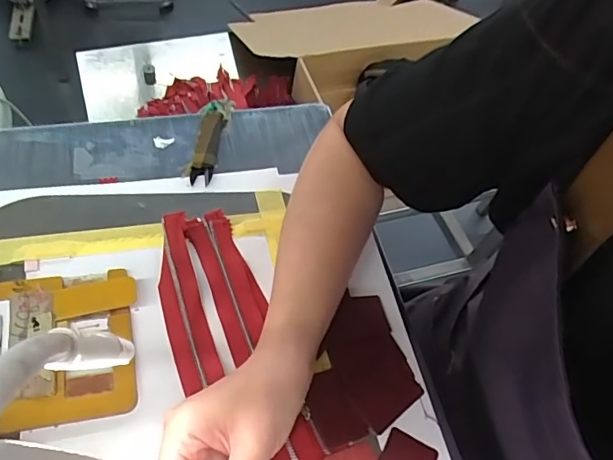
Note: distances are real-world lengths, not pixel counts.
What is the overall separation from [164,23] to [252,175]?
1.96 metres

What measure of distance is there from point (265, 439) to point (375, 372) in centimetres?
12.8

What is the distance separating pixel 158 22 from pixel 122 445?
7.118 ft

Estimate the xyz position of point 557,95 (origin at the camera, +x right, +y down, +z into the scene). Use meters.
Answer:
(0.113, -0.060, 0.246)

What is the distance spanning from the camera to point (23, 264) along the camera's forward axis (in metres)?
0.35

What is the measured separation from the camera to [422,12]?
3.869 ft

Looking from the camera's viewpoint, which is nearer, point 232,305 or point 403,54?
point 232,305

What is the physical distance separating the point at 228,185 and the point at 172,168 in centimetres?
5.5

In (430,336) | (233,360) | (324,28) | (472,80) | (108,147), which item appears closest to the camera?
(472,80)

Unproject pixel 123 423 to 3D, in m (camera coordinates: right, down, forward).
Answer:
(-0.125, 0.133, 0.307)

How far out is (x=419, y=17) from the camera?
1185 mm

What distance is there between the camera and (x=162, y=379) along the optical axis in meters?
0.33

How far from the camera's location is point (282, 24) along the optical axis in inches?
44.22

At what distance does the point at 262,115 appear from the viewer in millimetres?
510

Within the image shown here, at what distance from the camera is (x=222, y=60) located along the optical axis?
1.06 metres

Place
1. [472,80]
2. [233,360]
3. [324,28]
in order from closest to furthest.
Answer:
[472,80], [233,360], [324,28]

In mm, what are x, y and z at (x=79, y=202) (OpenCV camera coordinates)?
(-198, -24, 401)

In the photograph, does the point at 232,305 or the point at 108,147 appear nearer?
the point at 232,305

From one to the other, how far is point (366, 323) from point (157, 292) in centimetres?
16.6

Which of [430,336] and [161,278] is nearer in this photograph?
[161,278]

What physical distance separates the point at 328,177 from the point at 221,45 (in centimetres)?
77.8

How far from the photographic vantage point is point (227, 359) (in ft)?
1.12

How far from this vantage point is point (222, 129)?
479mm
